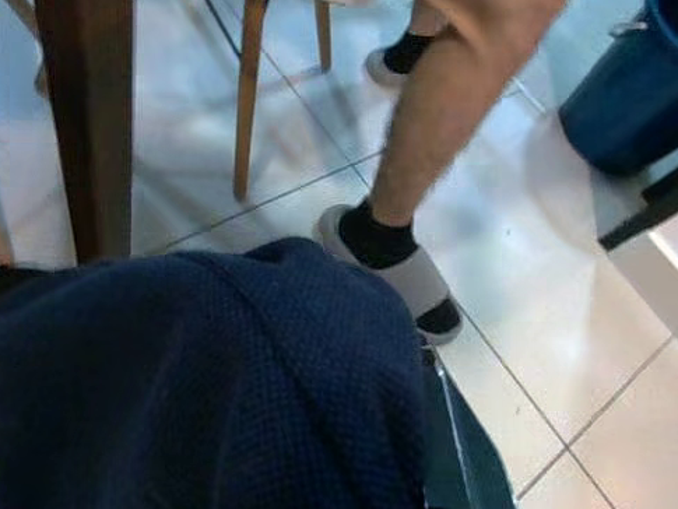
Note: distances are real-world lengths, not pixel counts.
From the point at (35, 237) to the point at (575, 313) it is 869 mm.
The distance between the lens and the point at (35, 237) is 765 mm.
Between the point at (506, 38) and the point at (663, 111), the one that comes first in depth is the point at (506, 38).
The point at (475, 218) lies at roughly 1031 mm from the camera.
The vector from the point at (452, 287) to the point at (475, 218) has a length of 156 mm.
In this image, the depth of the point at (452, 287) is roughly 948 mm.
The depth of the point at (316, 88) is 1045 mm.
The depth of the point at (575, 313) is 1010 mm.
